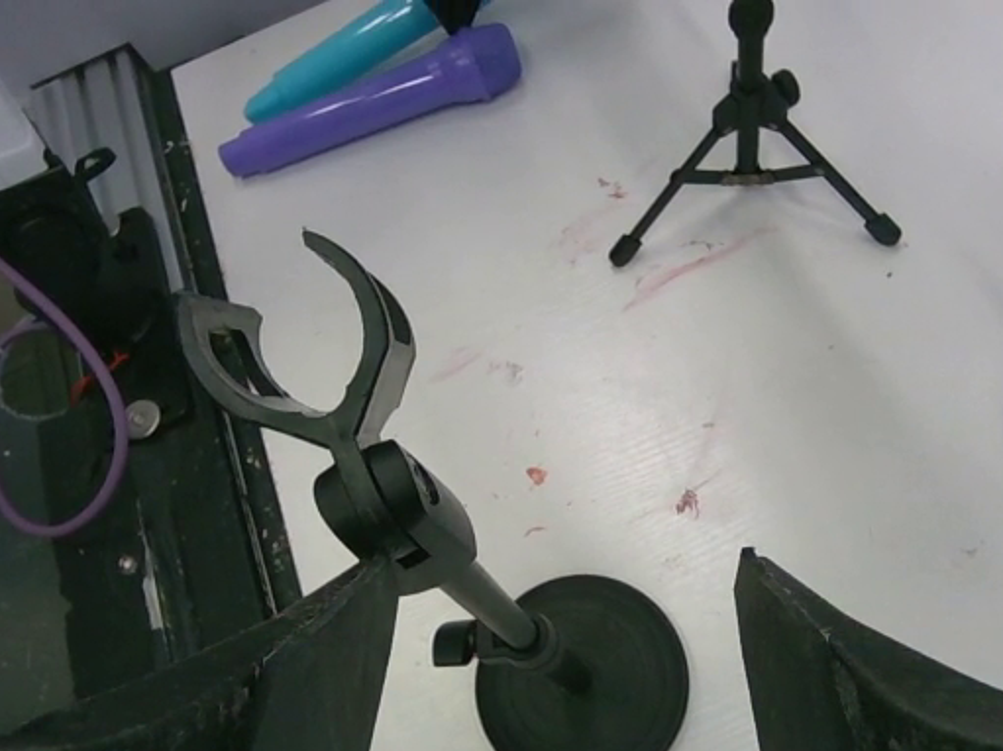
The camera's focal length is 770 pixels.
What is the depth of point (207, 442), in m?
0.512
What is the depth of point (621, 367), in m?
0.484
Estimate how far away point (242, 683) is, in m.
0.087
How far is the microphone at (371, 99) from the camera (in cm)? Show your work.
Actual size ≈ 23.4 cm
Endpoints: (218, 150), (516, 51)
Size in pixels = √((516 - 218)² + (150 - 51)²) = 314 px
Depth = focal length · actual size / size in pixels = 770 · 23.4 / 314 = 57.4 cm
